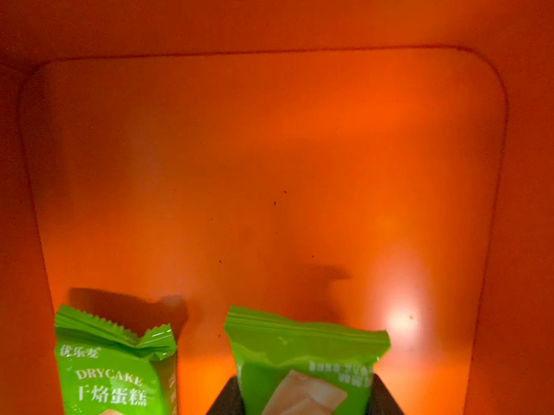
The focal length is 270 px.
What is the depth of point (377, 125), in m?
0.094
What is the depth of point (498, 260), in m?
0.094
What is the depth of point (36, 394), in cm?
11.1
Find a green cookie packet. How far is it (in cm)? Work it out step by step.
Pixel: (118, 382)
Edge pixels: (60, 387), (176, 387)
Span in the image = 176 - 60 = 116 px
Real span: about 4.6 cm
Distance from the camera = focal length * real span / span in the image = 270 * 4.6 / 116 = 10.7 cm
